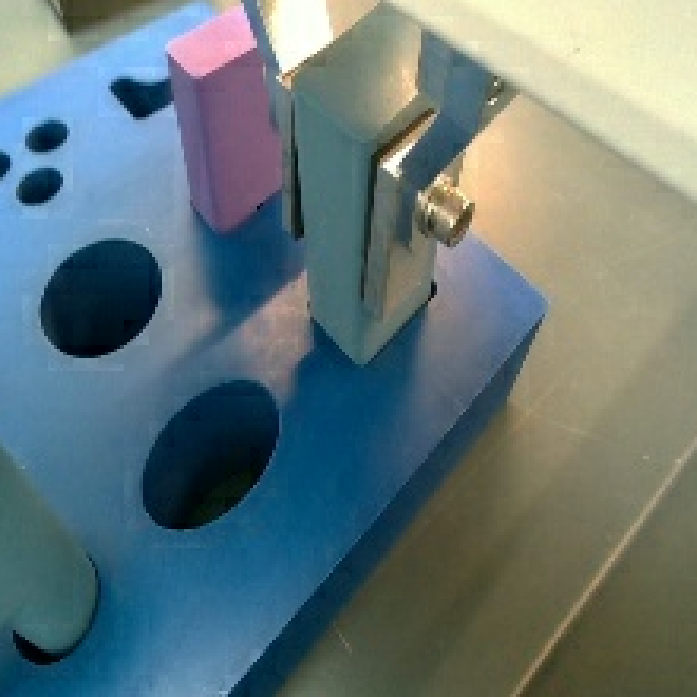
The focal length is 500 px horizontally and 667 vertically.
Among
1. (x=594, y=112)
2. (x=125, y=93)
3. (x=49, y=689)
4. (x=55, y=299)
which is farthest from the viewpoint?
(x=125, y=93)

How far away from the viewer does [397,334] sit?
177 millimetres

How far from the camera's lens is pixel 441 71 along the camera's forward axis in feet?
0.317

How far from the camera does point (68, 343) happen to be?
19.0 cm

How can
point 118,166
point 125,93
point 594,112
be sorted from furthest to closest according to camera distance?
1. point 125,93
2. point 118,166
3. point 594,112

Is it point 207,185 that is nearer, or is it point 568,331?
point 207,185

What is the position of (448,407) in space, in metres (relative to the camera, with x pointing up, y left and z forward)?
(-0.014, -0.032, 0.164)

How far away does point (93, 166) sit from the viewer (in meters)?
0.204

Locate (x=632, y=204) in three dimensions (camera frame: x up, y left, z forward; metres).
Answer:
(0.062, -0.162, 0.293)

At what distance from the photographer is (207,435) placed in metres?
0.173

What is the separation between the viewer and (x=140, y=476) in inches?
5.69

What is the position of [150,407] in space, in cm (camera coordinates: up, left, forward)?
(-1.4, 6.4, 15.6)

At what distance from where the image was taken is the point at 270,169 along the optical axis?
0.626 feet

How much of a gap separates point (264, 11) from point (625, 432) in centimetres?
19.6

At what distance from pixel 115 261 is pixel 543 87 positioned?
17.3cm

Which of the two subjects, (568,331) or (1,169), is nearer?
(1,169)

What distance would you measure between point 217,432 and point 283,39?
101 millimetres

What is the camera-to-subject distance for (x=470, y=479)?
0.206 meters

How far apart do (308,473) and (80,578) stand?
66 mm

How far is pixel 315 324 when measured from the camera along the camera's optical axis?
0.177 m

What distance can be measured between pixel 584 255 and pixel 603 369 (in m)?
0.057

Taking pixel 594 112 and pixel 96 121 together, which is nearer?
pixel 594 112

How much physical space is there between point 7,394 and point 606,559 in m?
0.220
